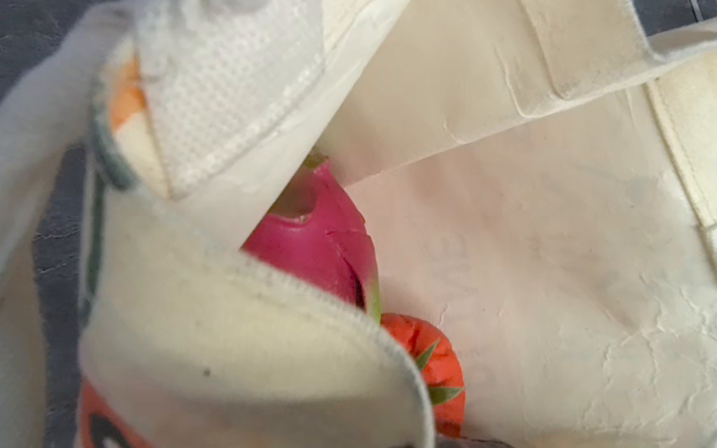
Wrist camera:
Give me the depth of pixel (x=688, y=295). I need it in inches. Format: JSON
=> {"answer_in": 10.3}
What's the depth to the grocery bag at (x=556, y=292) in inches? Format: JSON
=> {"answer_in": 12.5}
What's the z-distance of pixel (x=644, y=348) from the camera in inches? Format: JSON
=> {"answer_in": 11.3}
